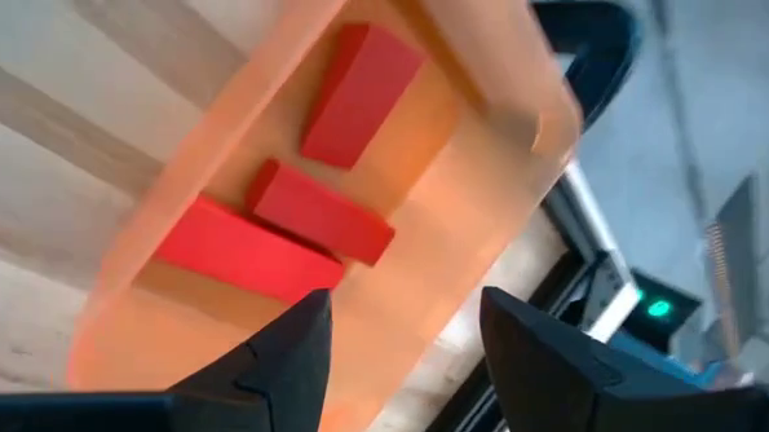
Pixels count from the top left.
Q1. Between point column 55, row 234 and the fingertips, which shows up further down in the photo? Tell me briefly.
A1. The fingertips are further down in the photo.

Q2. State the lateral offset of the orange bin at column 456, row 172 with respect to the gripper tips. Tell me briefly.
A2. Something like 1.4 in to the right.

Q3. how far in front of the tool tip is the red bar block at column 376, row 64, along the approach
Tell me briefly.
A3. Around 3.6 in to go.

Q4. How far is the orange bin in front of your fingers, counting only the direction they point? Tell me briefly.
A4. 5.4 in in the pointing direction.

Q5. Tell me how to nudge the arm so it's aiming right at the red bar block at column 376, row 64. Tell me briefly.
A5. I'd say 0.3 in to the left and 2.4 in up.

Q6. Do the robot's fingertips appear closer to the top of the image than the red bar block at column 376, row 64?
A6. No.

